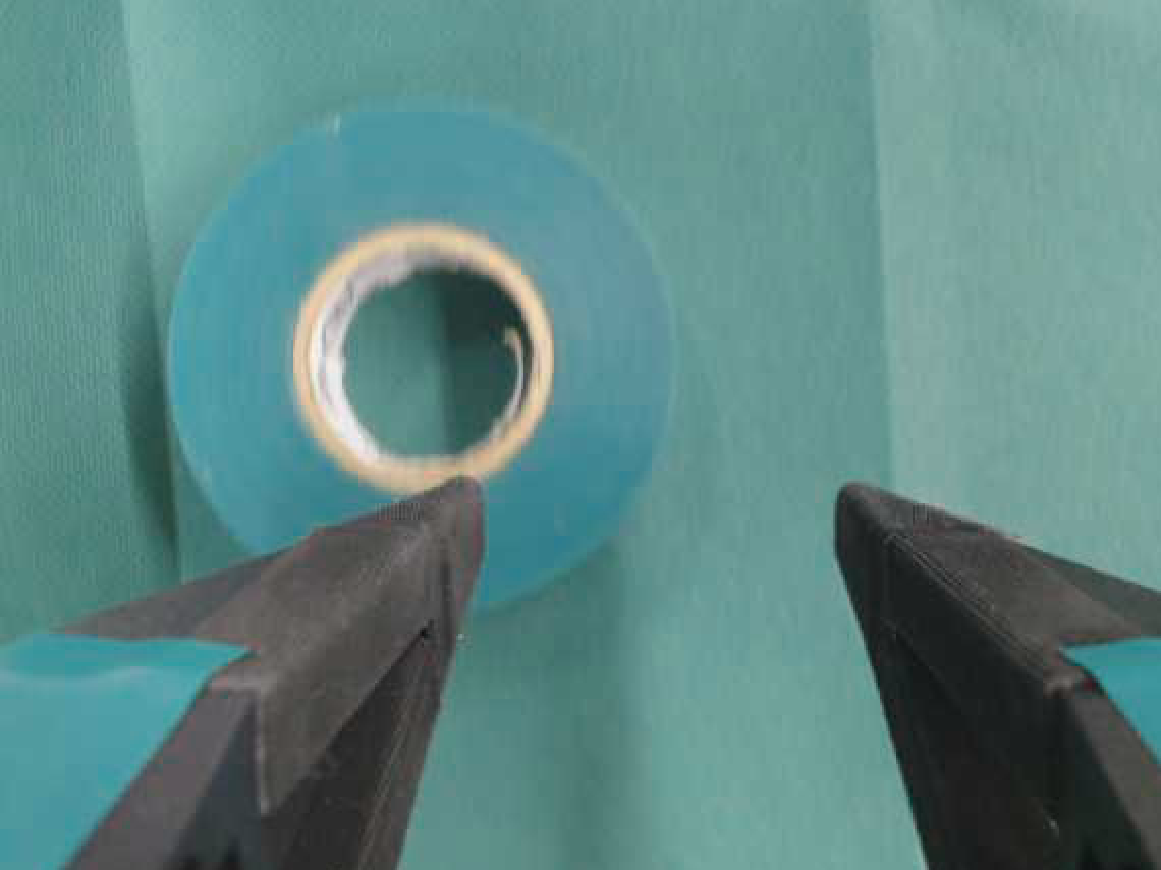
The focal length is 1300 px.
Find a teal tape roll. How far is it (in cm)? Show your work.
Pixel: (377, 196)
Endpoints: (180, 289), (666, 402)
Size in pixels = sqrt((666 - 180)^2 + (402 - 289)^2) = 499 px
Physical size: about 6.8 cm
Distance = focal length * physical size / size in pixels = 1300 * 6.8 / 499 = 17.7 cm
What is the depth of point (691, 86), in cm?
19.7
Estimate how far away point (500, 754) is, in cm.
19.9
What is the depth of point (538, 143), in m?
0.177
